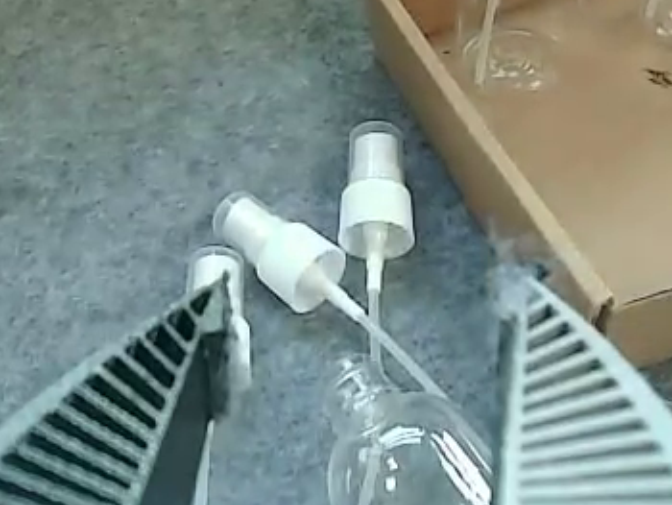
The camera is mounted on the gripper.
Operator: Between the surface at 542,369 and the surface at 661,267, which is at greater depth? Tell me briefly.
Robot: The more distant is the surface at 661,267.
Operator: How far is the surface at 661,267 to the surface at 582,114? Tell me briefly.
Robot: I get 6.3 centimeters.
Operator: whether the surface at 333,102 is farther from the viewer than the surface at 657,319
Write 1 for yes and 0 for no.
Robot: 1
Operator: depth from camera for the surface at 260,267
Tell me briefly.
Robot: Its depth is about 26.3 centimeters.
Operator: how far away is the surface at 279,31 from the camera in this shot
Tell me briefly.
Robot: Its depth is about 34.3 centimeters.
